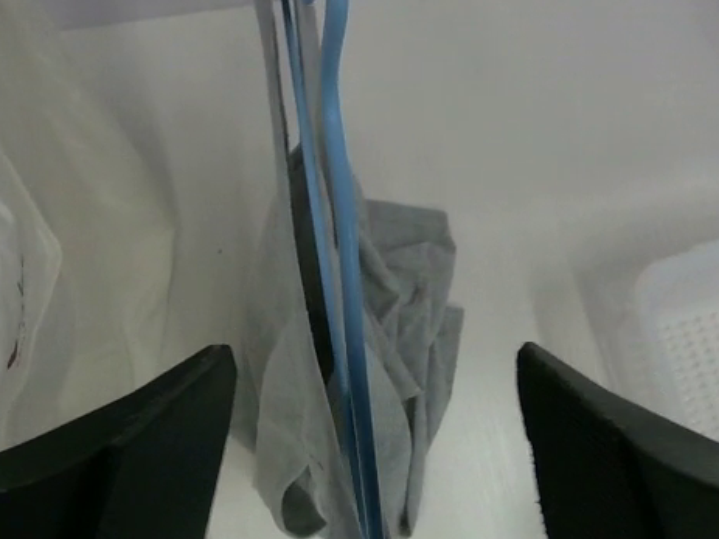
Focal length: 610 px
### Please report the distance between the lens and the point at (455, 491). Answer in cm. Number only.
49.1

### From where this photo was taken, how far away is the point at (384, 264)? Answer in cm. Number only.
50.6

### Distance of the point at (126, 151) from camera < 50 centimetres? Yes or no?
Yes

